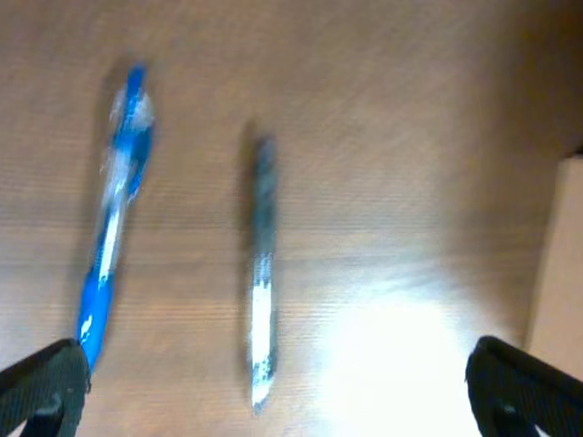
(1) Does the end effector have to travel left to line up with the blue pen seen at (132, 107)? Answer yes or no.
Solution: Yes
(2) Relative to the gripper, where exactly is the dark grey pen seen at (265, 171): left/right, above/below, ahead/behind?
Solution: Left by 0.8 centimeters; up by 1.2 centimeters; forward by 10.2 centimeters
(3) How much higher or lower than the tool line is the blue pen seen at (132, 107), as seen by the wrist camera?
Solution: Up by 4.3 centimeters
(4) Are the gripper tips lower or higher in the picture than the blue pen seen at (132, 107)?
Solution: Lower
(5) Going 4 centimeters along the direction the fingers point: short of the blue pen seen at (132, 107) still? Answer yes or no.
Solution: Yes
